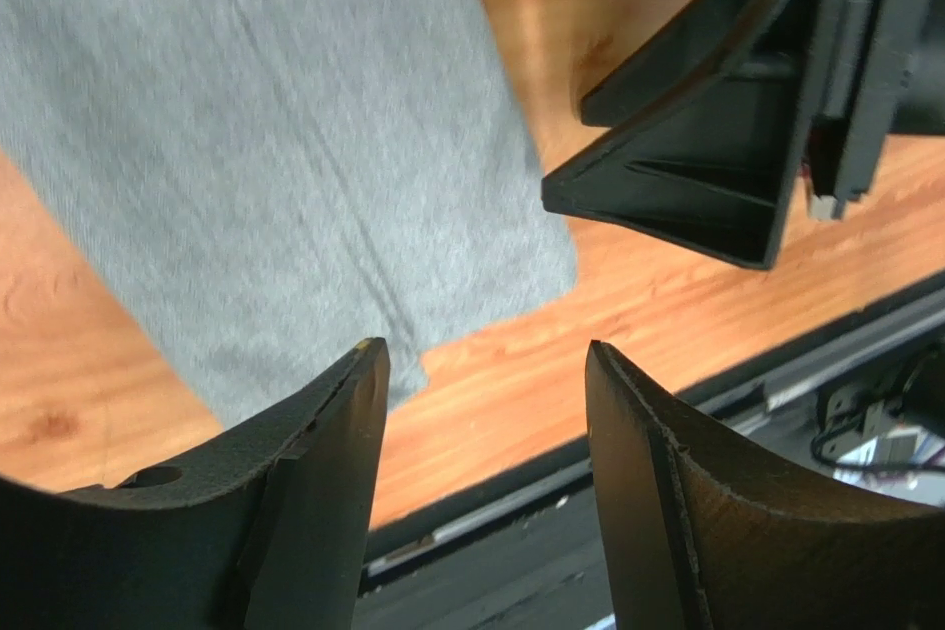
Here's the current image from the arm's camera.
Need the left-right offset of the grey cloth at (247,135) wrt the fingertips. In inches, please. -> Left: 3.4 inches.
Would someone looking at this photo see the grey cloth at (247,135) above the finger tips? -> Yes.
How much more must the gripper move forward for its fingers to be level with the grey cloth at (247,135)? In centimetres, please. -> 10.5 centimetres.
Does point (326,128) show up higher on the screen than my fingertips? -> Yes.
